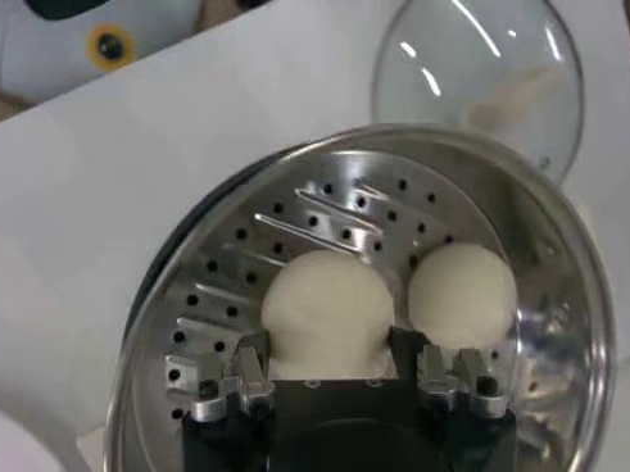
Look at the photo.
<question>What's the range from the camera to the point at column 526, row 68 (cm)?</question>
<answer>49.7 cm</answer>
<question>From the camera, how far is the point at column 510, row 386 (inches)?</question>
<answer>12.5 in</answer>
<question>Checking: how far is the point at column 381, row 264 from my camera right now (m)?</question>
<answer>0.288 m</answer>
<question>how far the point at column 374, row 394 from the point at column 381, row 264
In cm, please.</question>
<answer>14.0 cm</answer>
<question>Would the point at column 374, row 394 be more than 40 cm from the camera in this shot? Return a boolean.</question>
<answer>false</answer>
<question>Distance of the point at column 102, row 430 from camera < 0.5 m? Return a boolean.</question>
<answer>true</answer>
